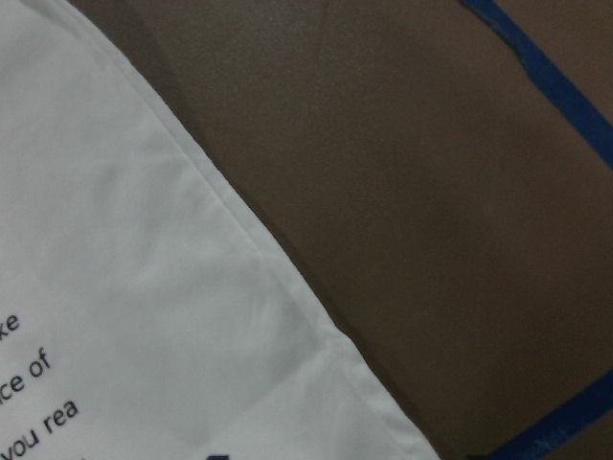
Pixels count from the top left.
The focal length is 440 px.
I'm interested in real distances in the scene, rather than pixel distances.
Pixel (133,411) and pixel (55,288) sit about 6 centimeters from each other.
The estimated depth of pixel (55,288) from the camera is 19 centimeters.
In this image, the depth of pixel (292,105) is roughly 18 centimeters.
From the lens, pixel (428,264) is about 16 centimeters away.
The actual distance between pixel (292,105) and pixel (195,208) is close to 6 centimeters.
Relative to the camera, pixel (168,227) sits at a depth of 18 centimeters.
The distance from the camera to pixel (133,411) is 18 centimeters.
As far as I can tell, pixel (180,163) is 19 centimeters from the camera.
